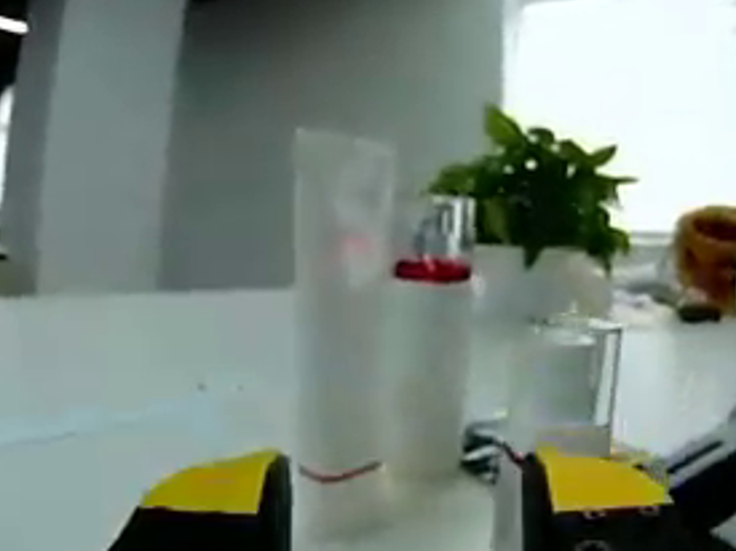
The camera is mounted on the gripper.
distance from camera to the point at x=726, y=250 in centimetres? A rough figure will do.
93 cm
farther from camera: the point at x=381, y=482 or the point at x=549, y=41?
the point at x=549, y=41
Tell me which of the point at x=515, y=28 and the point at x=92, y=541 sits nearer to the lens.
the point at x=92, y=541
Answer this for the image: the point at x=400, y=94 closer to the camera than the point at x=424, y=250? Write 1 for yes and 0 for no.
0
